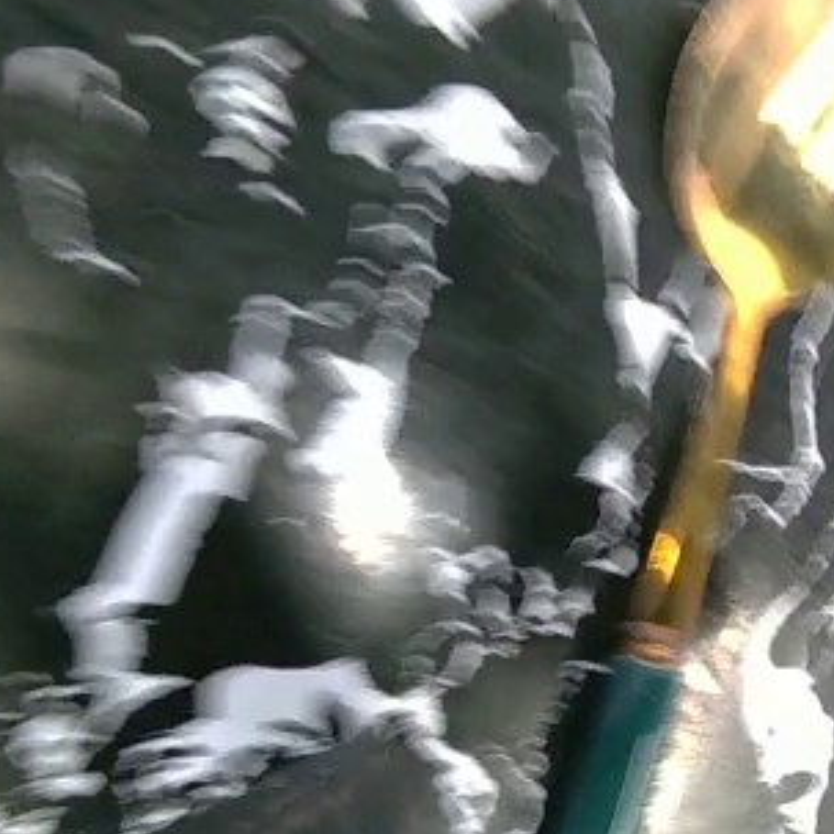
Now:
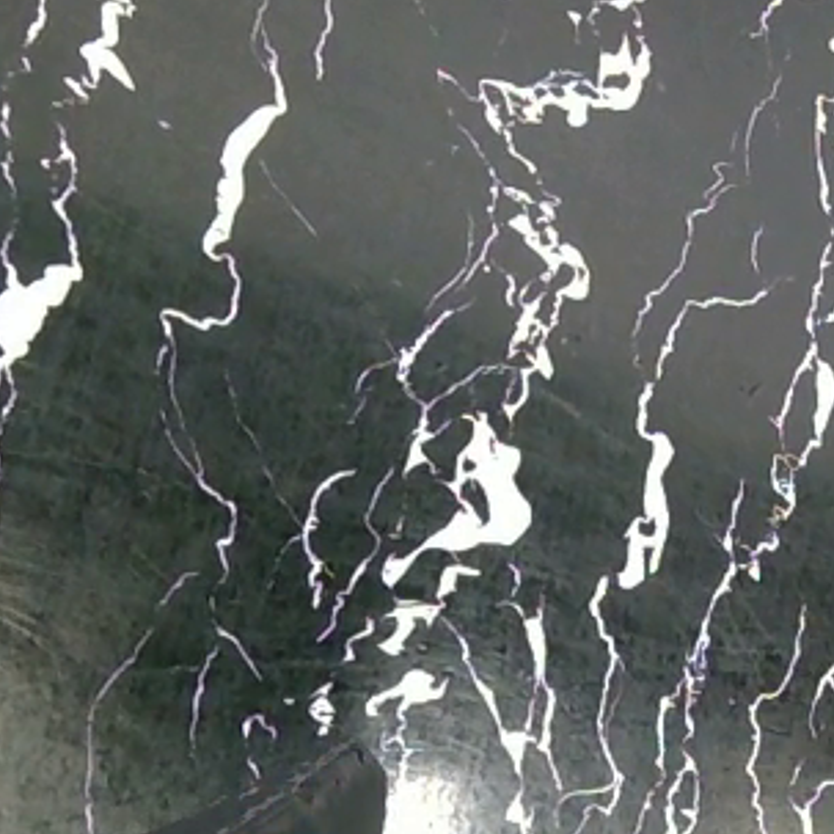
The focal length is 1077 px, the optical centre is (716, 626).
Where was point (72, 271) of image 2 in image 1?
out of view
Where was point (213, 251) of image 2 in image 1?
out of view
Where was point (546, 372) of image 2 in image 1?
out of view
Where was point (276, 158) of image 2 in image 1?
out of view
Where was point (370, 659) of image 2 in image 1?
[384, 22]
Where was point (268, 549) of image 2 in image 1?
out of view
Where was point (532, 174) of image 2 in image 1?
out of view
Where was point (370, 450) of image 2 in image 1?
out of view
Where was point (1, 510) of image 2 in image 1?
out of view
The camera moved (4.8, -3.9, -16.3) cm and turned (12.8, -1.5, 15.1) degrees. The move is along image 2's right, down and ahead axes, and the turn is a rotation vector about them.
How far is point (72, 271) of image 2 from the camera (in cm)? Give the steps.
Match in image 1: out of view, so can't triangulate
Depth by eye ≈ 27.2 cm
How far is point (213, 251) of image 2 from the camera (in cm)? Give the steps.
Match in image 1: out of view, so can't triangulate
Depth by eye ≈ 28.8 cm
